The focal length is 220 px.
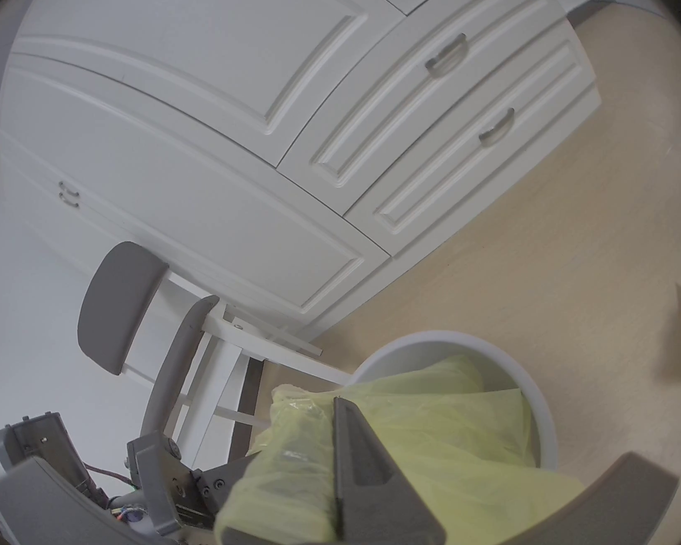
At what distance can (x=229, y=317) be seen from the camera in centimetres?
61.3

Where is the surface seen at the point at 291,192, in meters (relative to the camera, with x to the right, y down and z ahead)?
(-0.107, -0.179, 0.460)

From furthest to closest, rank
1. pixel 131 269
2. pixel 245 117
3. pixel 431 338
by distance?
1. pixel 131 269
2. pixel 245 117
3. pixel 431 338

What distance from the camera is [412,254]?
0.59 metres

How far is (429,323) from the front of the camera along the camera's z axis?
47.2cm

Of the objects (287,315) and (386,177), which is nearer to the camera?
(386,177)

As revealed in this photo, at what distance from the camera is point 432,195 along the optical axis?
0.47m

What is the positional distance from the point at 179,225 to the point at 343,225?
0.44 m

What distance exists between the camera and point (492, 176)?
43.7 centimetres

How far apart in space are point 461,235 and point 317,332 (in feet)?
1.96

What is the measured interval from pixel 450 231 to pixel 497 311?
0.26 metres

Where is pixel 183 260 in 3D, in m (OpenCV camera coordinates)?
(-0.474, -0.043, 0.561)

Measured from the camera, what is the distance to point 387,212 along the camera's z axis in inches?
19.69

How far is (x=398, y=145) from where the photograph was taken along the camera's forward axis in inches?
15.63

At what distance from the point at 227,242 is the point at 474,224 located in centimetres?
64.8

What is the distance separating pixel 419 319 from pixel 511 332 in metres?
0.22

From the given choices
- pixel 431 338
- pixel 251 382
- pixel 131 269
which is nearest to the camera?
pixel 431 338

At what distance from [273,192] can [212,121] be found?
20.3 cm

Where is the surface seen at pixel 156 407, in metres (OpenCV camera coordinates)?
(-0.258, 0.185, 0.204)

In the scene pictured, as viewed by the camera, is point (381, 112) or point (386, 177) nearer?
point (381, 112)

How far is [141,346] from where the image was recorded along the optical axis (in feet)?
2.42

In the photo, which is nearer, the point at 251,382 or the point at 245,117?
the point at 245,117

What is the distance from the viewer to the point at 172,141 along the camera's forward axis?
1.163 ft
